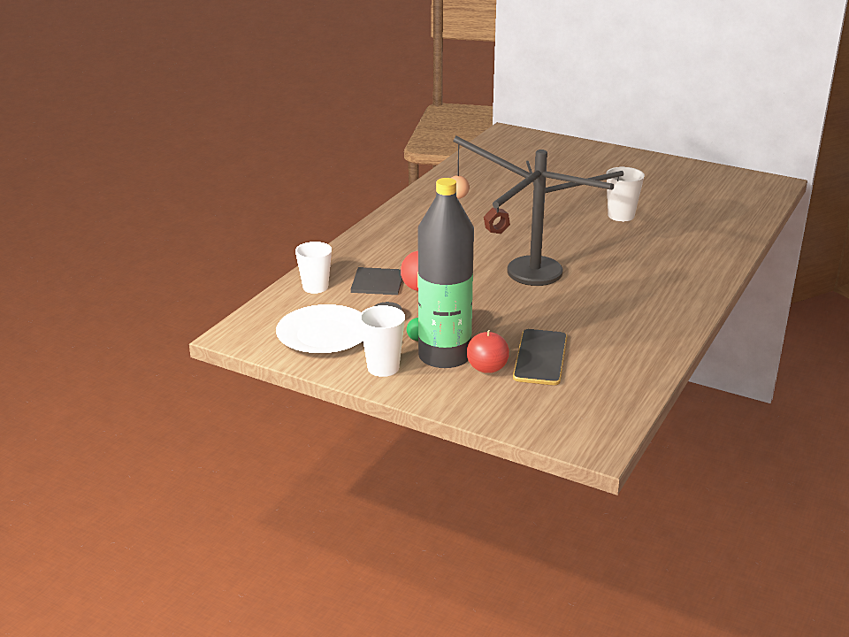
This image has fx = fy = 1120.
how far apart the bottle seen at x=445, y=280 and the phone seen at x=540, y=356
About 0.22 meters.

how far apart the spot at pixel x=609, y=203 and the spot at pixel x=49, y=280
About 1.92 meters.

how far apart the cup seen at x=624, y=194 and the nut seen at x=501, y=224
About 0.31 meters.

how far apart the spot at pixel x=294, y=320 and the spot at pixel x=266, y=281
About 1.43 meters.

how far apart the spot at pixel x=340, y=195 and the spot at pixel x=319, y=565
About 1.86 meters.

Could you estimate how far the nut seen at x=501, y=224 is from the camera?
About 1.93 meters.

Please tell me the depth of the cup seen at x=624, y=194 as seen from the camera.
About 2.10 meters.

